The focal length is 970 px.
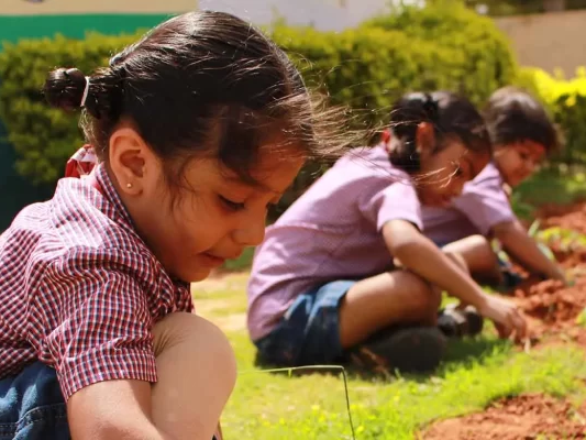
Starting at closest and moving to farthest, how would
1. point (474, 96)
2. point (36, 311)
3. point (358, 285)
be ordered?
point (36, 311) < point (358, 285) < point (474, 96)

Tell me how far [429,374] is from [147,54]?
6.61ft

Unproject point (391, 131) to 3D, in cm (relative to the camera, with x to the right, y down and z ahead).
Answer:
(38, -34, 373)

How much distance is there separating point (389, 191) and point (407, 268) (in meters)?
0.29

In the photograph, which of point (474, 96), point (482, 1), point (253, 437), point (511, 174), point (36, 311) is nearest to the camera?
point (36, 311)

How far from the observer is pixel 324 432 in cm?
266

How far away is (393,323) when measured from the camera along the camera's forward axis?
3.56 meters

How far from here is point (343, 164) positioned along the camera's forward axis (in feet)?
12.4

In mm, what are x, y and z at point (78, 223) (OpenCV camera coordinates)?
(-370, 7, 1694)

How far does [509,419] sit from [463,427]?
0.17 metres

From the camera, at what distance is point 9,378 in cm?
178

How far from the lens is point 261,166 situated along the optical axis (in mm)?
1780

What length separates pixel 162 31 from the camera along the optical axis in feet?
6.04

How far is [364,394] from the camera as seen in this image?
3193mm

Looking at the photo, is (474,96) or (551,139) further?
(474,96)

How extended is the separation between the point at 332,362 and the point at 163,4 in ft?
19.1

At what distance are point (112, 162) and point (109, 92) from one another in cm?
13

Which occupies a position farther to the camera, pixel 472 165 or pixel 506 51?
pixel 506 51

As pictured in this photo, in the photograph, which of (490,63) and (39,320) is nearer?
(39,320)

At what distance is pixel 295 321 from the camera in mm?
3534

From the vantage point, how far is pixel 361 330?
351 cm

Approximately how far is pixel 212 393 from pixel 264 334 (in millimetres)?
1847

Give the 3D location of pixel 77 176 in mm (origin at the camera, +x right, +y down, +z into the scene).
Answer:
(-502, -101, 2287)
